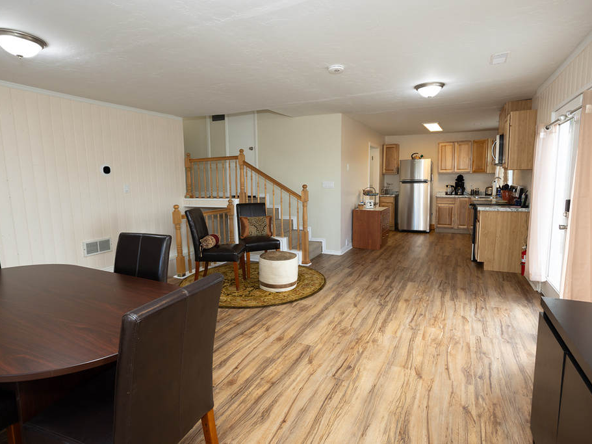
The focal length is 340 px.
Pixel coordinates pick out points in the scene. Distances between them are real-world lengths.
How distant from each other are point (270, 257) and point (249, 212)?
1.07 meters

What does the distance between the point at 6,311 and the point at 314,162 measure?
477 cm

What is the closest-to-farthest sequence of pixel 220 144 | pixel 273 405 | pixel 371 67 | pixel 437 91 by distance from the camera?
pixel 273 405
pixel 371 67
pixel 437 91
pixel 220 144

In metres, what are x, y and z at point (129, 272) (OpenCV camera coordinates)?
(-1.08, 0.33, 2.22)

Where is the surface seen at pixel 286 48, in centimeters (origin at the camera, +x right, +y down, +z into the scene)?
(-8, -135, 265)

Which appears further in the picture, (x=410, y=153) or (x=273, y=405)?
(x=410, y=153)

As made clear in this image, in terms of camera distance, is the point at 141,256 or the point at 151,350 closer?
the point at 151,350

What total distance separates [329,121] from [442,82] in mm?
2125

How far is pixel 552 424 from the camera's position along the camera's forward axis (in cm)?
125

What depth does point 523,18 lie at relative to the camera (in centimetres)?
219

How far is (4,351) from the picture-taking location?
1.14m

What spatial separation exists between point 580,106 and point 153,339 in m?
3.42

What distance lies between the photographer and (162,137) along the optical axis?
210 inches

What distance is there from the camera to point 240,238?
15.0 ft

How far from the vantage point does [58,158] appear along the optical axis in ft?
13.1

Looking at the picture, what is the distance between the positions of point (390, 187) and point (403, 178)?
0.93m

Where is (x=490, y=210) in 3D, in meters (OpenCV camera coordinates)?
(2.63, -0.15, 4.58)

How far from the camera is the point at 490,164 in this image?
706 centimetres

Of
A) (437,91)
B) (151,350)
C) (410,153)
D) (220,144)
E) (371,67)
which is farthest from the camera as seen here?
(410,153)

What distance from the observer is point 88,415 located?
3.93 ft

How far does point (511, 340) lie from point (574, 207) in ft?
3.72

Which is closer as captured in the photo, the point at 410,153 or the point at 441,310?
the point at 441,310

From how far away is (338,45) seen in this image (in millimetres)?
2609
